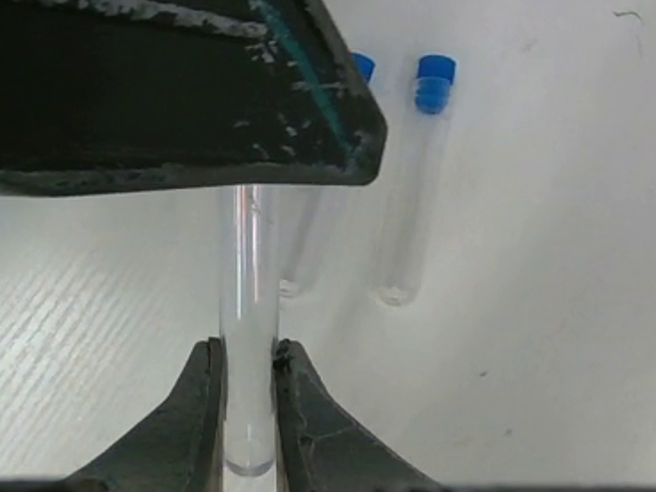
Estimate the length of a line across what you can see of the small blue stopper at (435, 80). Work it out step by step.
Real size ≈ 1.9 cm
Edge pixels: (431, 115), (438, 56)
Size in the image = √((438 - 431)² + (115 - 56)²) = 59 px
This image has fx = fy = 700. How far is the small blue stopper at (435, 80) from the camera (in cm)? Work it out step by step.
Distance = focal length · real size / size in the image = 700 · 1.9 / 59 = 22.5 cm
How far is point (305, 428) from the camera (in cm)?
9.6
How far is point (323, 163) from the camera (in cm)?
12.1
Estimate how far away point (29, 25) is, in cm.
8.7
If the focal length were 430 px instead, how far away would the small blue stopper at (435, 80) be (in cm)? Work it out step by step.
Distance = focal length · real size / size in the image = 430 · 1.9 / 59 = 13.8 cm
